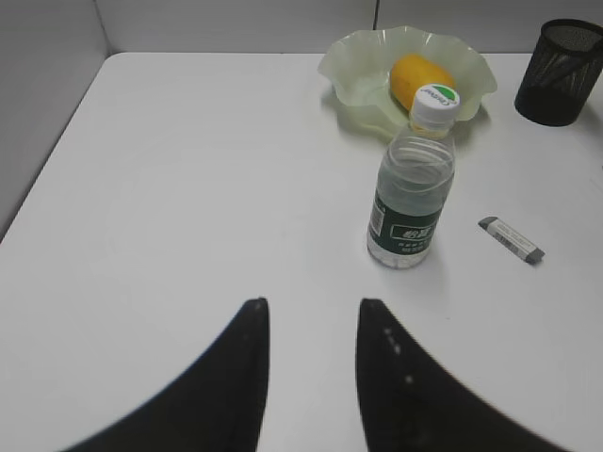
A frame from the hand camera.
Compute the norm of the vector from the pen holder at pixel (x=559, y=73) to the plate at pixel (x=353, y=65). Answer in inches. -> 9.4 in.
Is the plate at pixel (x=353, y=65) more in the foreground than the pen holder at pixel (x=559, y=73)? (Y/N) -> N.
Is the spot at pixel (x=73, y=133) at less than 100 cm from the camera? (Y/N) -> Y.
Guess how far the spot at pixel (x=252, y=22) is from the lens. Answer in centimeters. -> 65.5 cm.
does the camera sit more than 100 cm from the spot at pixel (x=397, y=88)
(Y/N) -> N.
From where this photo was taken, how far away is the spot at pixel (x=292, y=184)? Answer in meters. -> 0.491 m.
